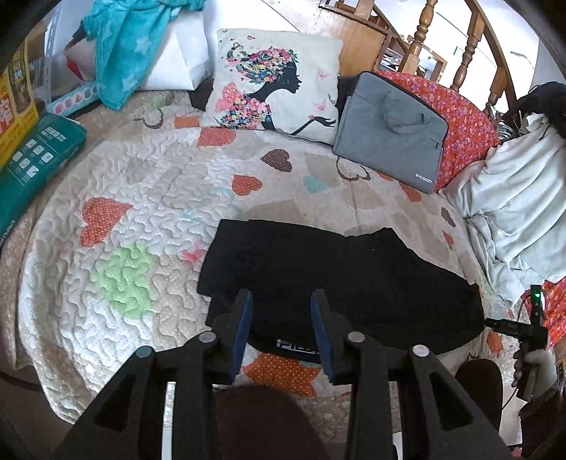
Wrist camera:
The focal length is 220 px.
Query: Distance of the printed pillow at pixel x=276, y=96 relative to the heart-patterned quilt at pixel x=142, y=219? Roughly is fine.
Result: Approximately 41 cm
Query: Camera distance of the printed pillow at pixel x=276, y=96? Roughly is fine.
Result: Approximately 45 cm
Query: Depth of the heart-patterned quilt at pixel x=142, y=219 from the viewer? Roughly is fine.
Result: Approximately 25 cm
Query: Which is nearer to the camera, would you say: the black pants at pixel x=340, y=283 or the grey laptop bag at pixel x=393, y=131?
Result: The black pants
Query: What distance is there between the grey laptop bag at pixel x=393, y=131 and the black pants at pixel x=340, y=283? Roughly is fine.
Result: Approximately 51 cm
